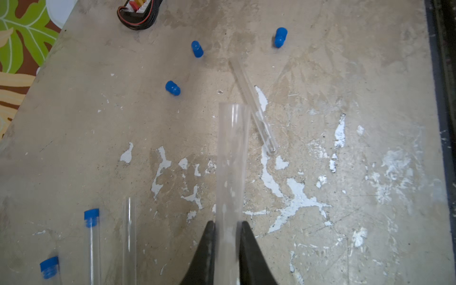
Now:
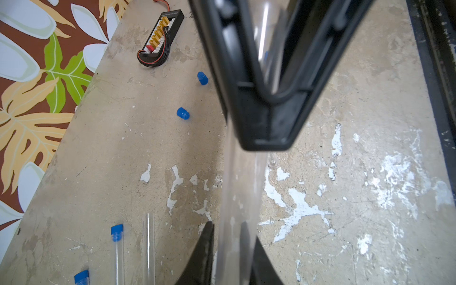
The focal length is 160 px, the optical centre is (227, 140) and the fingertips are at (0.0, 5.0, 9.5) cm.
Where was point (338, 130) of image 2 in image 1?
[342, 121]
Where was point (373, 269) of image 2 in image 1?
[366, 262]
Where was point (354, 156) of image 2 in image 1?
[356, 148]
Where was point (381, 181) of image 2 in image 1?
[381, 176]
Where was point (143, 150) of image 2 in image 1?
[124, 127]
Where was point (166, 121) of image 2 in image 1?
[152, 95]
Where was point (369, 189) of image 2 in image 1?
[369, 183]
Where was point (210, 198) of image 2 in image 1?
[201, 184]
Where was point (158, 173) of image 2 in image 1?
[142, 154]
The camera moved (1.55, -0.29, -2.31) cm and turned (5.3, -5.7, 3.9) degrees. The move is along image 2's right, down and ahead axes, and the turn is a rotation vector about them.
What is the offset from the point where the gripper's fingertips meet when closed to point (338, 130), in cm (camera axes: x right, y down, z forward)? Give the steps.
Same point in image 1: (342, 121)
Lens distortion: small
Without the rotation = (342, 121) rotated by (-5.3, 5.7, -3.9) degrees = (366, 126)
Shift in x = 366 - 338 = 28 px
Pixels from centre = 366 - 227 = 139 px
Depth = (focal length · move right - pixels from centre · move ahead) / shift = (160 · 1.55 - 139 · (-2.31)) / 28 = (248 - (-321.09)) / 28 = 569.09 / 28 = 20.3 cm
Right of the camera = (x - centre x) · depth / focal length = (338 - 227) · 20.3 / 160 = 14.1 cm
Down from the camera = (y - centre y) · depth / focal length = (130 - 140) · 20.3 / 160 = -1.3 cm
Offset = (right, down, depth) - fingertips = (14.1, -1.3, 20.3) - (0.0, 5.0, 9.5) = (14.1, -6.3, 10.8) cm
If I closed now, would that point be between the fingertips? no
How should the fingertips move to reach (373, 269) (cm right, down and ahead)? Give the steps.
Same point in image 1: (366, 262)
Lens distortion: small
Without the rotation = (366, 262) rotated by (-5.3, 5.7, -3.9) degrees = (421, 290)
Shift in x = 421 - 373 = 48 px
Pixels from centre = 421 - 227 = 194 px
Depth = (focal length · move right - pixels from centre · move ahead) / shift = (160 · 1.55 - 194 · (-2.31)) / 48 = (248 - (-448.14)) / 48 = 696.14 / 48 = 14.5 cm
Right of the camera ≈ 13.3 cm
Down from the camera ≈ 11.0 cm
Offset = (right, down, depth) - fingertips = (13.3, 11.0, 14.5) - (0.0, 5.0, 9.5) = (13.3, 6.0, 5.0) cm
If I closed now, would that point be between the fingertips? no
